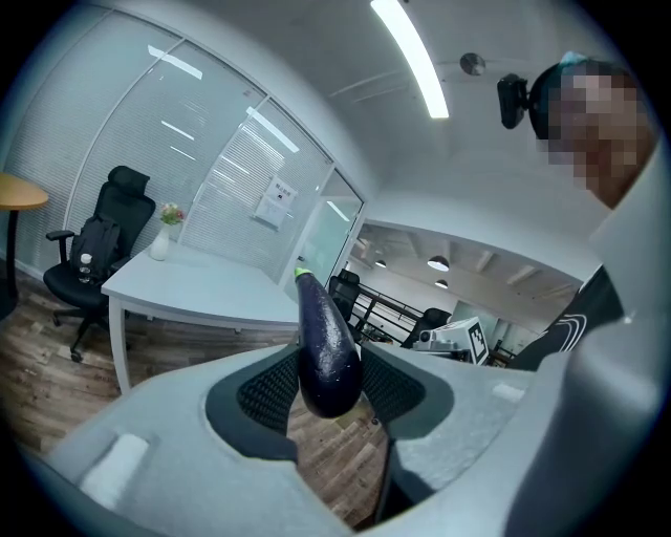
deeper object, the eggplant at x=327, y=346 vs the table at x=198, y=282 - The table.
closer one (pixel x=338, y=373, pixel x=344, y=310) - Pixel x=338, y=373.
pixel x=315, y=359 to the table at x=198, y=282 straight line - 0.9 m.
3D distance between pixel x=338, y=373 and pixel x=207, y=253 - 1.7 m.
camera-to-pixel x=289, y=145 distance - 1.5 m.
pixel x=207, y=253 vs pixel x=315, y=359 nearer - Pixel x=315, y=359.
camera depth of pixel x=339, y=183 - 2.2 m.
